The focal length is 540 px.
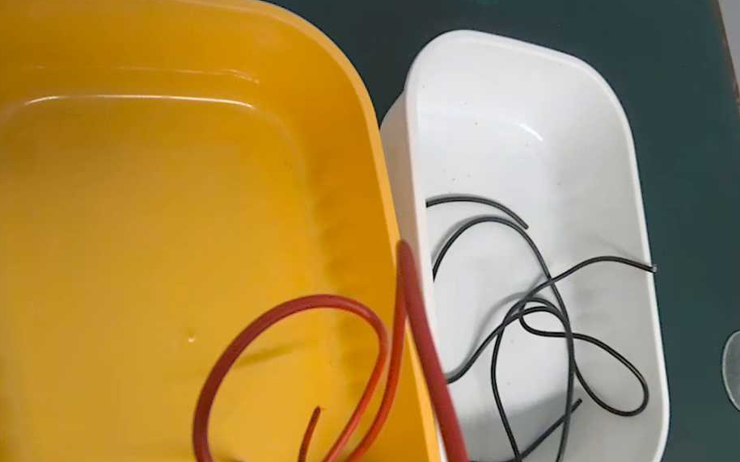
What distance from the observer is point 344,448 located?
0.28 metres

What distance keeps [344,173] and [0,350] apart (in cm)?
15.1

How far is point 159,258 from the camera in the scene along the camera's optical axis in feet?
0.87

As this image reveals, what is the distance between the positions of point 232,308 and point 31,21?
127mm

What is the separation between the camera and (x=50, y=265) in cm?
25.0

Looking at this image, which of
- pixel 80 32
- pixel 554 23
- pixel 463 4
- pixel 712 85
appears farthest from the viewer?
pixel 712 85

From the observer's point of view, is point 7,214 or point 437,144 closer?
point 7,214

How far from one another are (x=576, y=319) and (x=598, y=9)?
244 mm

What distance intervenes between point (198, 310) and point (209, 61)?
106mm

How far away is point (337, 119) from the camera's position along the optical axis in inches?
10.44

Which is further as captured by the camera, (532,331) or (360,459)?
(532,331)

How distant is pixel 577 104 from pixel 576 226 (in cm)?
7.6

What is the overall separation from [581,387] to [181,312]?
249mm

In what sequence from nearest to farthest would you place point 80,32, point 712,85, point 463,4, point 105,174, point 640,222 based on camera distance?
point 80,32
point 105,174
point 640,222
point 463,4
point 712,85

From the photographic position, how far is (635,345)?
12.50 inches

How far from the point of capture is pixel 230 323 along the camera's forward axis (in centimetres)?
27.1

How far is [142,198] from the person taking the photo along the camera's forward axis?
269 mm

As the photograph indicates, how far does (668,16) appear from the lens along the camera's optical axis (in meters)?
0.47

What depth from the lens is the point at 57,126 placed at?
0.26m

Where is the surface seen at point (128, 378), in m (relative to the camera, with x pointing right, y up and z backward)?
(-0.100, -0.061, -0.251)

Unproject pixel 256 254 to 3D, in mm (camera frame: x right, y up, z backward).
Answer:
(-53, -12, -283)

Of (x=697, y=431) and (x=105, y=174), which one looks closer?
(x=105, y=174)

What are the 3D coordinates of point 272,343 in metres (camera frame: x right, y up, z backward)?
(-0.045, -0.053, -0.276)
